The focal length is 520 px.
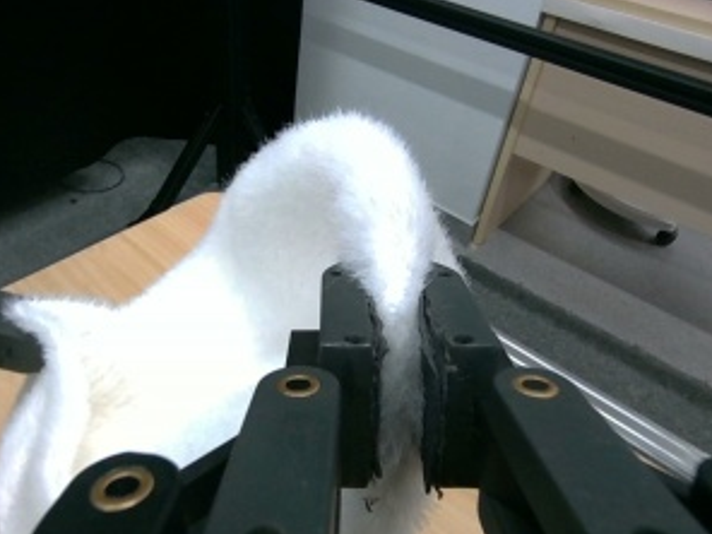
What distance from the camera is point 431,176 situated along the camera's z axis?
1.563m

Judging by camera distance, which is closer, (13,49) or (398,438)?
(398,438)

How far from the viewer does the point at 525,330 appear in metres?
1.381

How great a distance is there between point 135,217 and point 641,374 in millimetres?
1452

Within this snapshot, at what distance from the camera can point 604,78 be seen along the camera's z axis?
0.866m

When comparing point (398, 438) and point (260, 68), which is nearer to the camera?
point (398, 438)

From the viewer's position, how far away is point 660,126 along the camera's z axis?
44.98 inches

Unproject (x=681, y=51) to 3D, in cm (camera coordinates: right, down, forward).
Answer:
(63.4, -41.9, 102.8)

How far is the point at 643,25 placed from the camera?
1047mm

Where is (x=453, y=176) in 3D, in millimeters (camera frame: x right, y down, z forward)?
(281, -261, 1521)

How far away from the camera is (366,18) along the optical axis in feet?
4.744

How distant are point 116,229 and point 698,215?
1.494 metres

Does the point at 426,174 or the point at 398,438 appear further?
the point at 426,174

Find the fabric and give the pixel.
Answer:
(337,208)

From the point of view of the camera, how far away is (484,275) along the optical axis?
151.4cm

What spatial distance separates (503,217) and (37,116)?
1376 millimetres

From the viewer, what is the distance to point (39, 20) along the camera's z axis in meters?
1.227

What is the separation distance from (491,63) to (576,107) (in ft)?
0.746
